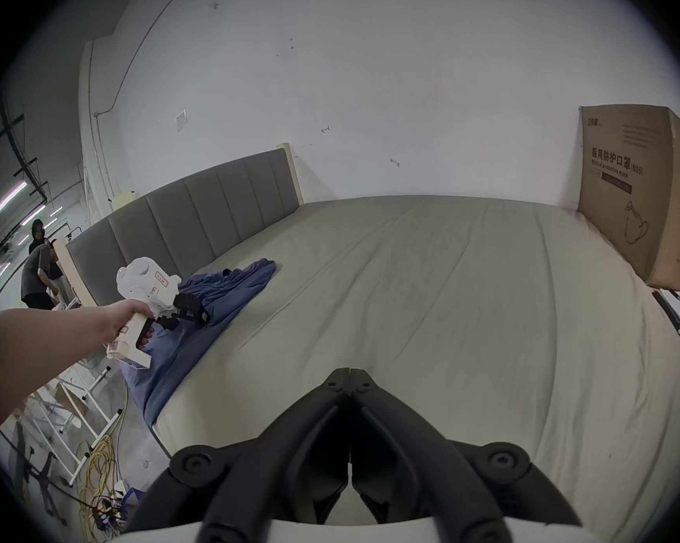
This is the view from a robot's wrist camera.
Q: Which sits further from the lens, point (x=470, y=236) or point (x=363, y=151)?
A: point (x=363, y=151)
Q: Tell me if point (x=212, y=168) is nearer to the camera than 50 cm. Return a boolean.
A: false
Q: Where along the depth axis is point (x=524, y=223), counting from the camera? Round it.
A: 55 cm
